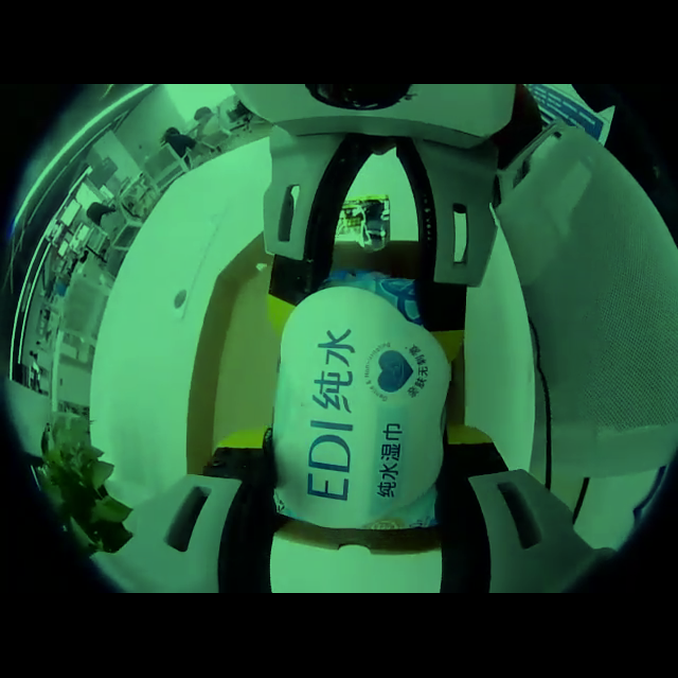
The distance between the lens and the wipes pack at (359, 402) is 8.7 cm.
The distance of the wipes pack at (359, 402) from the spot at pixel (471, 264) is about 7.2 cm.
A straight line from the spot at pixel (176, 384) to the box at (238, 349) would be 16.7 cm long.
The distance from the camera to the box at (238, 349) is 27.5 cm.
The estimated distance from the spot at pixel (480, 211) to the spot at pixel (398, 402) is 8.2 cm.
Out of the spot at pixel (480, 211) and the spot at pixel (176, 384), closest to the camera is the spot at pixel (480, 211).
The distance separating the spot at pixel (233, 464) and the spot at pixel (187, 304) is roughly 39.7 cm.
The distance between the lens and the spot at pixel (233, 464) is 6.4 cm.
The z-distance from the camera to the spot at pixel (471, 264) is 7.8 cm.
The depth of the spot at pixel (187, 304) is 34.4 cm.
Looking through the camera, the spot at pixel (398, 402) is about 8.5 cm away.
